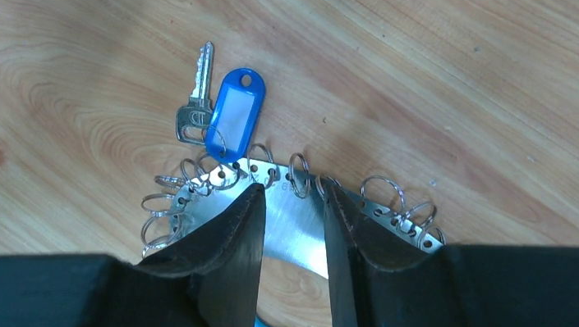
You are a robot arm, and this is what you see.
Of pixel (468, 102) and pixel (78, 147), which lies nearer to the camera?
pixel (468, 102)
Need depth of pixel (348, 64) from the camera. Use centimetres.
~16.6 cm
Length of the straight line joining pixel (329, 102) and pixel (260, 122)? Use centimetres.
~3.6 cm
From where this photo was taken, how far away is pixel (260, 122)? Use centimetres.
~17.9 cm
